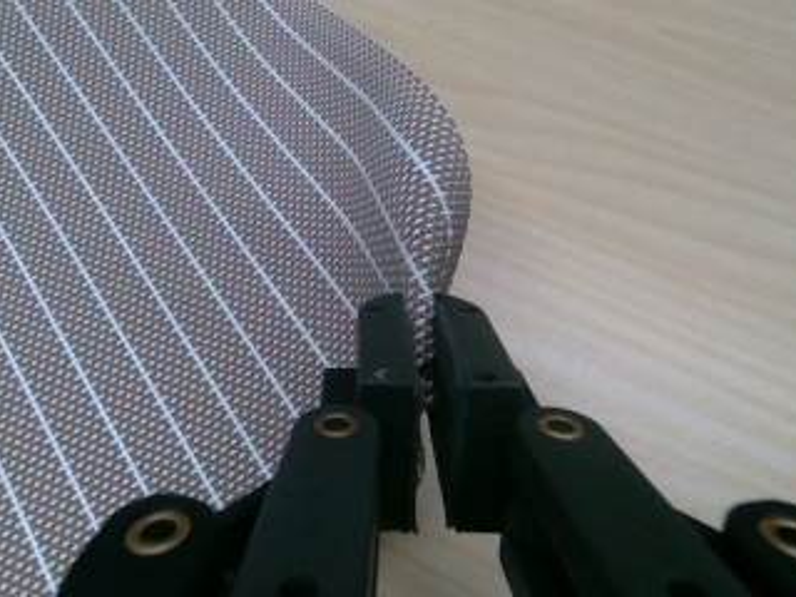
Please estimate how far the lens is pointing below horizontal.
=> Roughly 64 degrees
